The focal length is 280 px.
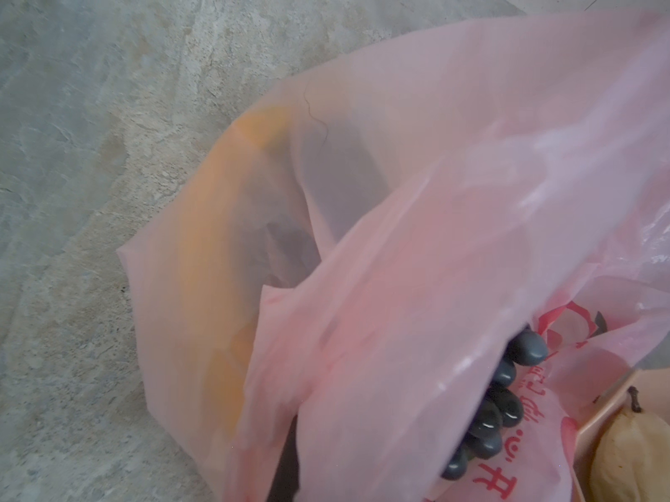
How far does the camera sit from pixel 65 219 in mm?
130

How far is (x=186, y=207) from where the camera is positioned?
0.155 m

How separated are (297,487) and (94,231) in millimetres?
150

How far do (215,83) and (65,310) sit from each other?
152 mm

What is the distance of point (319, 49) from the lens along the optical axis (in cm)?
22.8

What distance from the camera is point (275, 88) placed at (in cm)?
19.6

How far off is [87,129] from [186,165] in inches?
2.06

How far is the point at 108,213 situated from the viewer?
0.139m

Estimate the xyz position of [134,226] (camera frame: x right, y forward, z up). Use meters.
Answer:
(-0.109, 0.143, 0.013)

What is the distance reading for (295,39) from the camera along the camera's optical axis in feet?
0.723

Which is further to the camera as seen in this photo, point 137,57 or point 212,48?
point 212,48

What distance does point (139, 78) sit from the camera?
0.535ft

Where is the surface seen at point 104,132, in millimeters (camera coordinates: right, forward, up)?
(-129, 148, 62)

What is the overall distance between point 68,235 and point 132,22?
133 mm

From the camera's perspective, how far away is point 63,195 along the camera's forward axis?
0.435ft

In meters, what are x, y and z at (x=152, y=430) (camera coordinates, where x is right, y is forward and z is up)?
(-0.088, 0.124, -0.081)

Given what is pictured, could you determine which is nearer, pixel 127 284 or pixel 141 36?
pixel 127 284

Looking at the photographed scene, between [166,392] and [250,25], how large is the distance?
0.233m

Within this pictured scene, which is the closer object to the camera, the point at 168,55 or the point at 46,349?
the point at 46,349

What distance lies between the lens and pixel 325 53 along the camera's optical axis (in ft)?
0.753

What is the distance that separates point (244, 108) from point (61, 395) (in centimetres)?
17.9
